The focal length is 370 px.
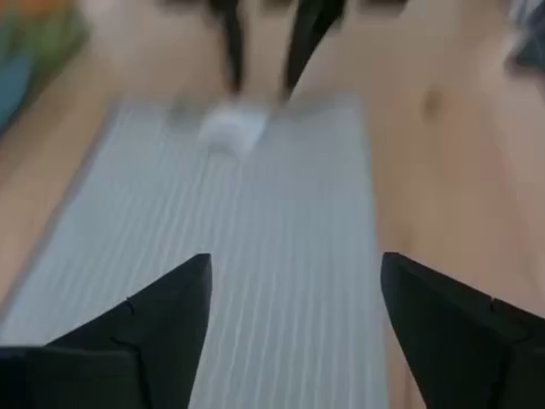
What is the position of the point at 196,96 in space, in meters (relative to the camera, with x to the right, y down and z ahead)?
(-0.060, -0.086, 0.292)

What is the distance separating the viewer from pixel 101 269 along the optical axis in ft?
0.653

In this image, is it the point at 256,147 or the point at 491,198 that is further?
the point at 256,147

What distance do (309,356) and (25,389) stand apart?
0.481 feet

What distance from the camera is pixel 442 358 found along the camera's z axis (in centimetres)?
7.7

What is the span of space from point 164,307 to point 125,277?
13.9 cm

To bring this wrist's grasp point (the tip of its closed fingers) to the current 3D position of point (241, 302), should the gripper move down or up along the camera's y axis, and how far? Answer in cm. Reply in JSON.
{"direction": "down", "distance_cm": 2.9}

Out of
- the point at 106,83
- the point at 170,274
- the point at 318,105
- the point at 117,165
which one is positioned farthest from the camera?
the point at 106,83

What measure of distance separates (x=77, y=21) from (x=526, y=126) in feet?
1.279

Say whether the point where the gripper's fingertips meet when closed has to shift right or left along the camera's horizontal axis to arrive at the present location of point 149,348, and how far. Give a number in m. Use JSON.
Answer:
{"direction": "left", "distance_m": 0.029}

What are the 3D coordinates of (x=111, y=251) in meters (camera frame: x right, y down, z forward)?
(-0.091, 0.027, 0.206)

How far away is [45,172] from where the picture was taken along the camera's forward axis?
24.8 centimetres

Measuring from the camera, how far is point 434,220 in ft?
0.685

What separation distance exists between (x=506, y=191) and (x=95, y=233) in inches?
9.63

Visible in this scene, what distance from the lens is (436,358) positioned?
0.261 ft

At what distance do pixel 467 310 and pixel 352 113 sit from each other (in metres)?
0.218

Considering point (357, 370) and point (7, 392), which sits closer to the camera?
point (7, 392)

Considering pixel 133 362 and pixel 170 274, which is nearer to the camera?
pixel 133 362

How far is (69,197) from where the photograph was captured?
9.18 inches

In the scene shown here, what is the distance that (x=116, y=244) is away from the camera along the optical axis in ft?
0.684

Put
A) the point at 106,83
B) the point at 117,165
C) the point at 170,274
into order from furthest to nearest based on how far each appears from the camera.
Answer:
1. the point at 106,83
2. the point at 117,165
3. the point at 170,274

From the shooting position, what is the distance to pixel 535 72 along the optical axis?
0.288 metres

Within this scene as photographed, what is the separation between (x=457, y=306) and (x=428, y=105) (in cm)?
23.3

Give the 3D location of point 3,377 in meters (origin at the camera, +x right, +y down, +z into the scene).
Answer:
(-0.026, 0.017, 0.035)

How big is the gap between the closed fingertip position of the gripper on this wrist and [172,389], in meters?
0.049

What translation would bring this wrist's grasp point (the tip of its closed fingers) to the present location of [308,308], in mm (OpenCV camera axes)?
(10, 31, 71)

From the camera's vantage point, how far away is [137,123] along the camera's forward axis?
27.5cm
